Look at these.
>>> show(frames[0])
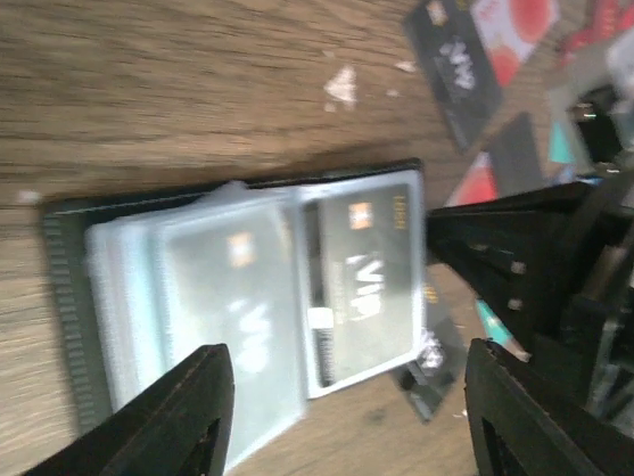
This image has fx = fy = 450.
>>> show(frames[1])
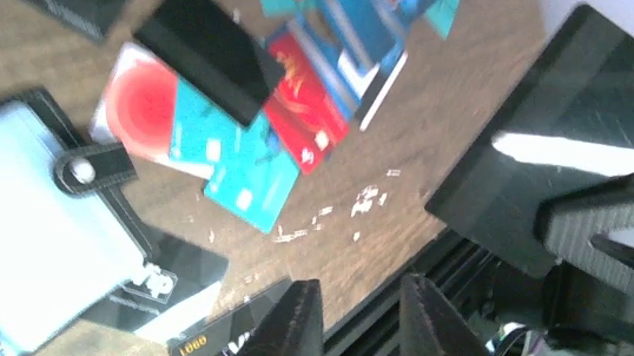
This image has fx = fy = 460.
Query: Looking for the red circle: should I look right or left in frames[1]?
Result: Left.
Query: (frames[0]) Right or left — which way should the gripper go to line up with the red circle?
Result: Right.
